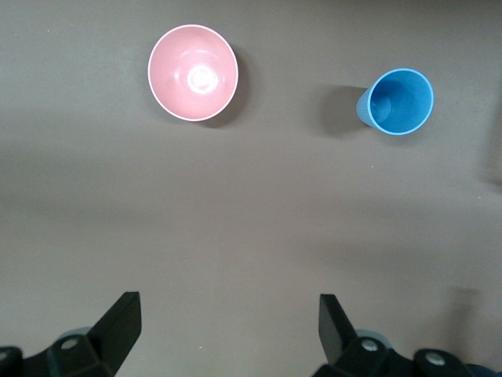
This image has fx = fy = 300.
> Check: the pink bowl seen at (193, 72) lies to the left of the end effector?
yep
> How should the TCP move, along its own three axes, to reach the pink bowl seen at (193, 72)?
8.3 centimeters to the left, 21.1 centimeters up and 35.9 centimeters forward
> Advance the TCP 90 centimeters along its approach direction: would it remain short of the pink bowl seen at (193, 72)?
nope
